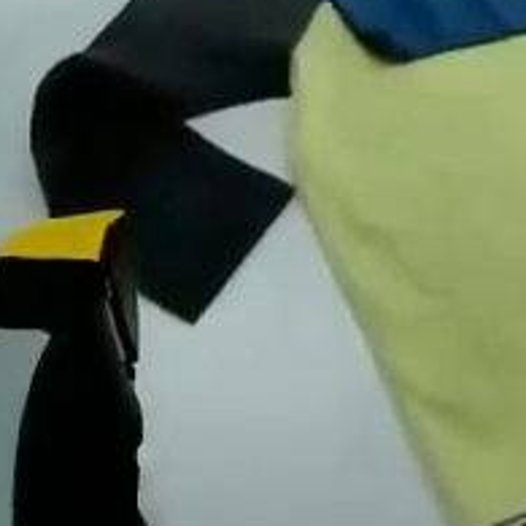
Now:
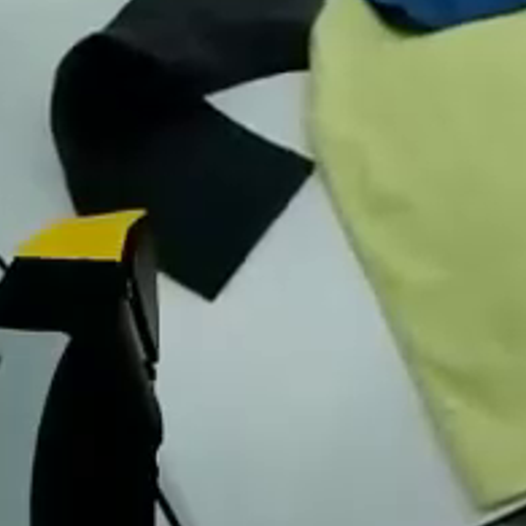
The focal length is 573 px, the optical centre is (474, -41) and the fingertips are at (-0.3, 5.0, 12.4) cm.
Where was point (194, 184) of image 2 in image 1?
[175, 207]
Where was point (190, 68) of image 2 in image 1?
[171, 92]
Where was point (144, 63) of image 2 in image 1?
[125, 85]
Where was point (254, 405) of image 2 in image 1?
[236, 429]
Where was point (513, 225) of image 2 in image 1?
[497, 254]
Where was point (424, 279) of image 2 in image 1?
[407, 306]
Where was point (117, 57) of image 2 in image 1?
[98, 79]
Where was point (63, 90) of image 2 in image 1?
[43, 109]
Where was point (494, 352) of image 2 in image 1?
[477, 380]
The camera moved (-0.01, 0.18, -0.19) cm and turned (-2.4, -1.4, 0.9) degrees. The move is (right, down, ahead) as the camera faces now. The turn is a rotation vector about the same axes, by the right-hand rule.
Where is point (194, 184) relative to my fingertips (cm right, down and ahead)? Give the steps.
Same point in image 1: (175, 207)
Lens distortion: too large to triangulate
Depth ≈ 23.6 cm
Right of the camera ≈ -13.4 cm
Down from the camera ≈ 10.8 cm
Offset = (right, down, depth) - fingertips = (-13.4, 10.8, 23.6) - (-0.3, 5.0, 12.4) = (-13.1, 5.8, 11.2) cm
Between the fingers? no
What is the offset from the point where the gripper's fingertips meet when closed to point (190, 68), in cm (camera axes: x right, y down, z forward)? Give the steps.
Same point in image 1: (171, 92)
Lens distortion: too large to triangulate
Depth ≈ 28.3 cm
Right of the camera ≈ -15.6 cm
Down from the camera ≈ 6.0 cm
Offset = (right, down, depth) - fingertips = (-15.6, 6.0, 28.3) - (-0.3, 5.0, 12.4) = (-15.3, 1.0, 15.9) cm
Between the fingers? no
